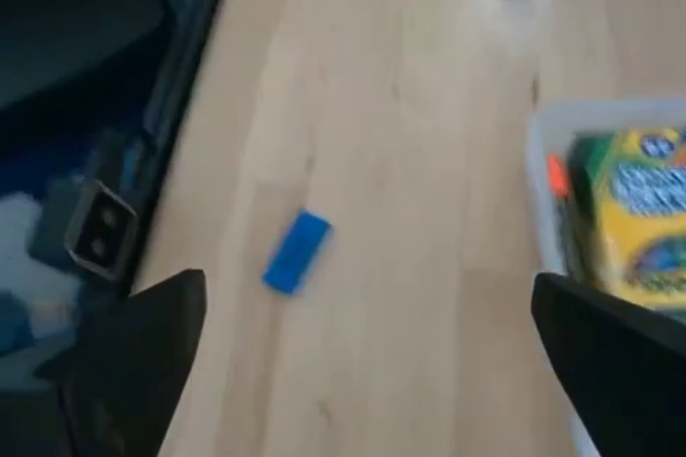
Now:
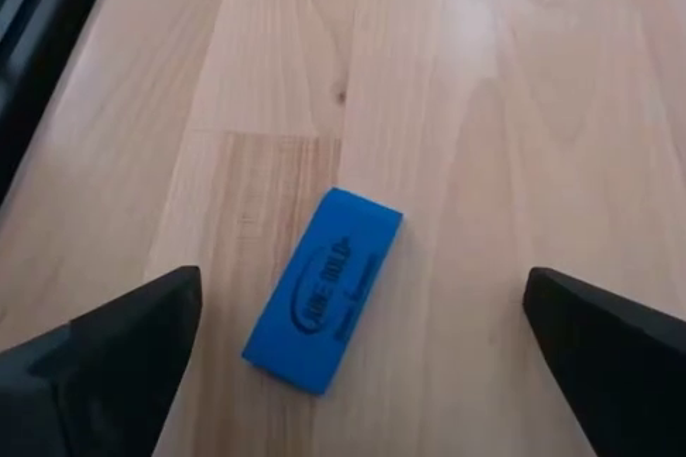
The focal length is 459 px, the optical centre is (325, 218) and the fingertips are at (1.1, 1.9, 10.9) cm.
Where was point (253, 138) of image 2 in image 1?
[268, 186]
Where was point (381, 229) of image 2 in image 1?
[319, 230]
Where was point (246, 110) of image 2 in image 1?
[266, 168]
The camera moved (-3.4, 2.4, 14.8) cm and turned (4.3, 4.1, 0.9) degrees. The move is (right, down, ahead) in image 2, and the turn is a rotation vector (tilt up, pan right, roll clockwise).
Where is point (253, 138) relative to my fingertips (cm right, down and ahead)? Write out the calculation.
Match in image 1: (268, 186)
Lens distortion: small
Without the rotation = (268, 186) rotated by (-4.3, -4.1, -0.9) degrees = (234, 222)
Shift in y = 222 - 138 = 84 px
Pixels from centre = 222 - 218 = 4 px
Depth = (focal length * move down - pixels from centre * move ahead) / shift = (459 * 2.4 - 4 * 14.8) / 84 = (1101.6 - 59.2) / 84 = 1042.4 / 84 = 12.4 cm
Right of the camera = (x - centre x) * depth / focal length = (253 - 325) * 12.4 / 459 = -1.9 cm
Down from the camera = (y - centre y) * depth / focal length = (138 - 218) * 12.4 / 459 = -2.2 cm
From the fingertips = (right, down, depth) - fingertips = (-1.9, -2.2, 12.4) - (1.1, 1.9, 10.9) = (-3.0, -4.1, 1.5) cm
Between the fingers? no
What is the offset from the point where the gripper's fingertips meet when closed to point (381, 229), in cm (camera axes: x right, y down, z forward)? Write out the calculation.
Match in image 1: (319, 230)
Lens distortion: small
Without the rotation = (319, 230) rotated by (-4.3, -4.1, -0.9) degrees = (286, 265)
Shift in x = 286 - 381 = -95 px
Pixels from centre = 286 - 325 = -39 px
Depth = (focal length * move right - pixels from centre * move ahead) / shift = (459 * (-3.4) - (-39) * 14.8) / (-95) = (-1560.6 - (-577.2)) / (-95) = -983.4 / (-95) = 10.4 cm
Right of the camera = (x - centre x) * depth / focal length = (381 - 325) * 10.4 / 459 = 1.3 cm
Down from the camera = (y - centre y) * depth / focal length = (229 - 218) * 10.4 / 459 = 0.2 cm
From the fingertips = (right, down, depth) - fingertips = (1.3, 0.2, 10.4) - (1.1, 1.9, 10.9) = (0.2, -1.7, -0.5) cm
Between the fingers? maybe
